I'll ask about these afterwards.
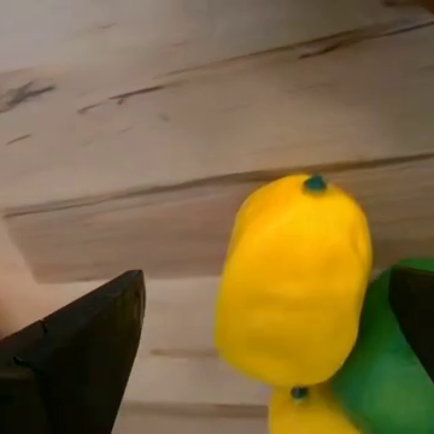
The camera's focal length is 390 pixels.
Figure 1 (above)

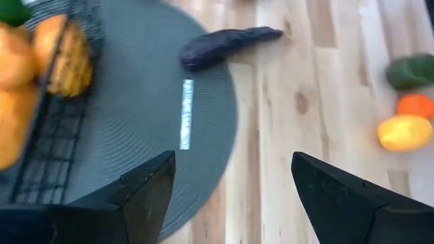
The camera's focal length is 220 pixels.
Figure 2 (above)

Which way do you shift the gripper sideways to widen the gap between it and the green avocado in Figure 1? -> left
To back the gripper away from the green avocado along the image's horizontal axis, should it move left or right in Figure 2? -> left
